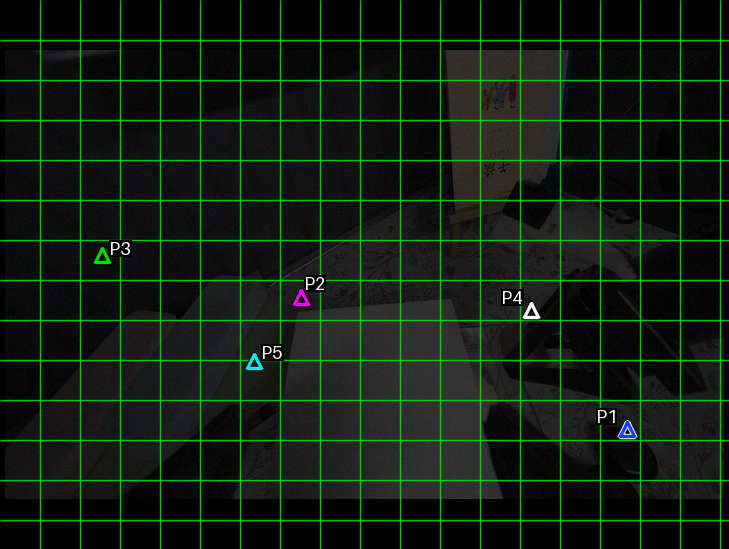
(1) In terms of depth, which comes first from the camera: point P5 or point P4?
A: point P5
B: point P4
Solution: A
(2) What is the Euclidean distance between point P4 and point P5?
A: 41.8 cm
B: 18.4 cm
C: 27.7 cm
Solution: A
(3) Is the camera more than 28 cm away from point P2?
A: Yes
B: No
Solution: A
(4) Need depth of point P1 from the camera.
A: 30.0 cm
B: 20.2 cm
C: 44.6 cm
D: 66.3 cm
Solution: A
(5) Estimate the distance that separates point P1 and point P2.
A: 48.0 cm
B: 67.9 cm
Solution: A
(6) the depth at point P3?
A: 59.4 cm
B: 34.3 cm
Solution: B
